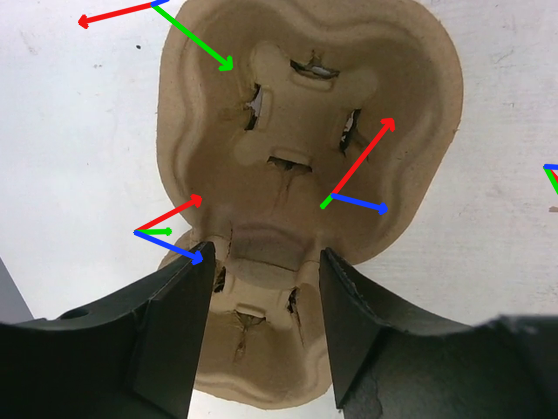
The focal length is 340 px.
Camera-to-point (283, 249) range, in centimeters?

14.5

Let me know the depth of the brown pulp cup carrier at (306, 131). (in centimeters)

16.4

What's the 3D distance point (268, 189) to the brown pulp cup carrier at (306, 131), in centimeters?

3.4

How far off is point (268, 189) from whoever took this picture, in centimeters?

15.8

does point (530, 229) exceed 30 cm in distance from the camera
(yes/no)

No

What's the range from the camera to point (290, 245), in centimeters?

14.5

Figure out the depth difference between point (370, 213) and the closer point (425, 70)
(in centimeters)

3.2

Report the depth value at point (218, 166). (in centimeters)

15.7

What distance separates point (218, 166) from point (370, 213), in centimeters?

7.1

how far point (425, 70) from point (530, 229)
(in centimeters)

14.4

